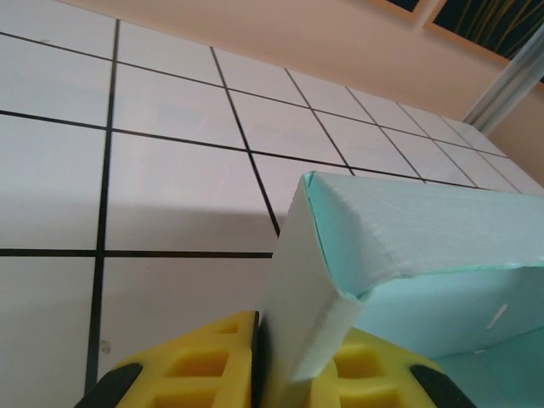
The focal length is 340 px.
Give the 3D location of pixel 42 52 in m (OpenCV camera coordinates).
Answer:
(-0.172, -0.116, 0.251)

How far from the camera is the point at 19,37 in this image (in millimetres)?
254

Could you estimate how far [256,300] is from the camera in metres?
0.17

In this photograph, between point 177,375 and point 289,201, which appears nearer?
point 177,375

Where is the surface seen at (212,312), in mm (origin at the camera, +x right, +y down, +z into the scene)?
(-27, 49, 155)

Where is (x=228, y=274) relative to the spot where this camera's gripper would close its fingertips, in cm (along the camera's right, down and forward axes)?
(-2.3, 0.2, 8.0)

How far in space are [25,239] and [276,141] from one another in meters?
0.20

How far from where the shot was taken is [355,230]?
0.202ft

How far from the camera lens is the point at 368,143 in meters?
0.37

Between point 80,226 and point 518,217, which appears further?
point 80,226

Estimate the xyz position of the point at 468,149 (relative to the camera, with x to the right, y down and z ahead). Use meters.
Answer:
(0.295, -0.084, 0.496)

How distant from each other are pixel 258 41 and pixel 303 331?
0.45 meters

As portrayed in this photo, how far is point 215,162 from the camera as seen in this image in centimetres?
23.7

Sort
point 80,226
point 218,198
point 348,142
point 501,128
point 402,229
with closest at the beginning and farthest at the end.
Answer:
point 402,229 < point 80,226 < point 218,198 < point 348,142 < point 501,128

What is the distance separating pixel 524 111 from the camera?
59.5 cm

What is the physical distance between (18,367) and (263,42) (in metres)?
0.43

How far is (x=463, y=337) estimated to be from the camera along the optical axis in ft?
0.56

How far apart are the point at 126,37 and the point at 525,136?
25.63 inches

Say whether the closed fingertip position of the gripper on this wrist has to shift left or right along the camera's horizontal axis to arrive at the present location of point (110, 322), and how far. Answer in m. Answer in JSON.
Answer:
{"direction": "left", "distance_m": 0.066}

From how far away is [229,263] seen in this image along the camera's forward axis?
0.18 metres

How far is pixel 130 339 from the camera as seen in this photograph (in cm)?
13.4

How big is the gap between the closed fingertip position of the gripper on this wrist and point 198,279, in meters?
0.08

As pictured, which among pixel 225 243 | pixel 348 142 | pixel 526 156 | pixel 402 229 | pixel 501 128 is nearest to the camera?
pixel 402 229

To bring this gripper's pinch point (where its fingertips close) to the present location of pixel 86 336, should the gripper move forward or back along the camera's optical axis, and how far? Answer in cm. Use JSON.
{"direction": "forward", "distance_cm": 3.4}

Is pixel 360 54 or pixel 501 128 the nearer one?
pixel 360 54

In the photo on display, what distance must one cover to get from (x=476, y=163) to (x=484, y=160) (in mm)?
39

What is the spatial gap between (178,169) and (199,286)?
0.09m
